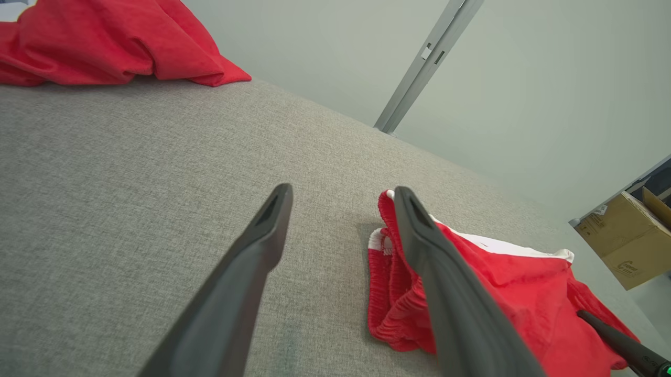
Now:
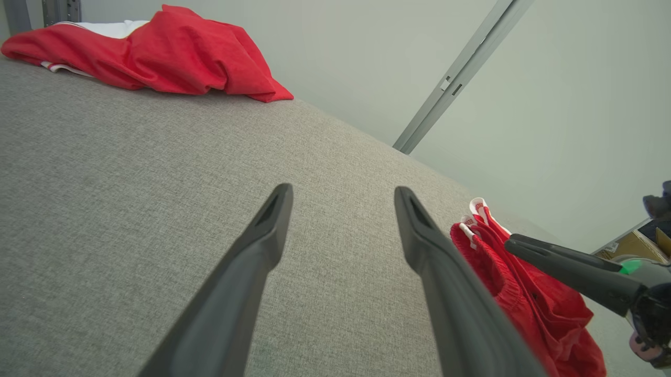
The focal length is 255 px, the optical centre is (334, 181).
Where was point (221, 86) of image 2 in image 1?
[146, 70]
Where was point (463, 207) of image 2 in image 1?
[453, 189]
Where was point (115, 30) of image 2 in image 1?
[9, 13]
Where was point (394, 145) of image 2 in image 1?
[376, 124]
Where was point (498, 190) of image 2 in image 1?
[487, 162]
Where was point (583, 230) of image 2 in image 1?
[573, 195]
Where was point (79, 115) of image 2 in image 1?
out of view
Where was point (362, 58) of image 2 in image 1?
[333, 28]
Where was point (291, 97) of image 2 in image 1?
[248, 78]
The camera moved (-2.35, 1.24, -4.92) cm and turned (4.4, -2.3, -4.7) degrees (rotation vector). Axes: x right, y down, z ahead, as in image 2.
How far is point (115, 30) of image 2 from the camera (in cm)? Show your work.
In image 1: (9, 13)
Lens distortion: too large to triangulate
Depth ≈ 26.9 cm
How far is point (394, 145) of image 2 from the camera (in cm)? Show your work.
In image 1: (376, 124)
Lens distortion: small
Corrected for the turn = (376, 124) rotated by (-4.4, 2.3, 4.7) degrees = (390, 148)
Disparity in x = 390 - 394 = -4 px, too small to triangulate
Depth ≈ 79.8 cm
